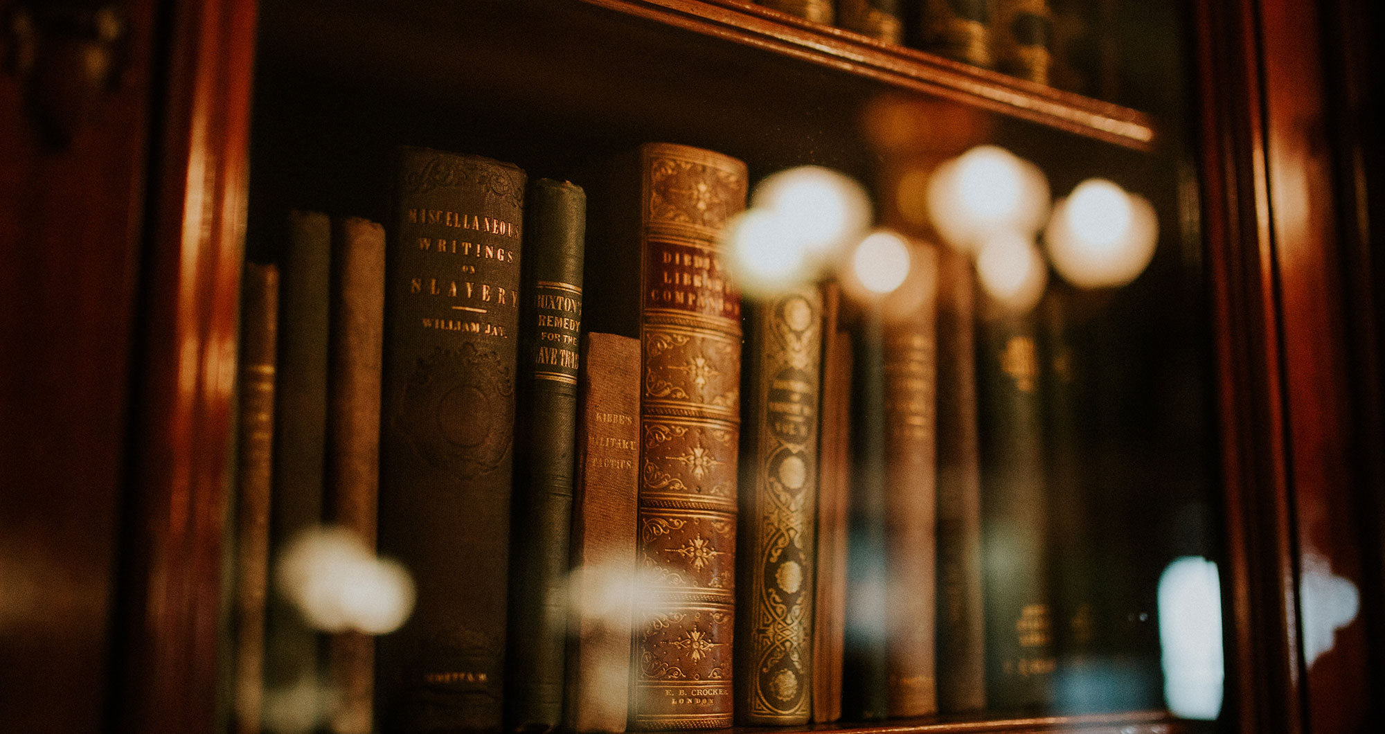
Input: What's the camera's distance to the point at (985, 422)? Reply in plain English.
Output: About 68.4 centimetres from the camera.
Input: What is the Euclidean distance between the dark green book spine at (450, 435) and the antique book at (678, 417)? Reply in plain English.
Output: Close to 9.8 centimetres.
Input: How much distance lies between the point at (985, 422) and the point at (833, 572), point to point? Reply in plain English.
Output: About 12.2 centimetres, straight-line.
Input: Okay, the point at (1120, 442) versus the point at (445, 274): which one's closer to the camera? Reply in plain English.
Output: That would be the point at (445, 274).
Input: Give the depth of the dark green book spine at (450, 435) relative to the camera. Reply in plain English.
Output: Close to 52.8 centimetres.
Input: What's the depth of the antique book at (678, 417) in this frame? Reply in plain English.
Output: The depth is 57.9 centimetres.
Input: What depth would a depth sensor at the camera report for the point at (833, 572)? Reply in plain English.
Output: 61.6 centimetres or so.
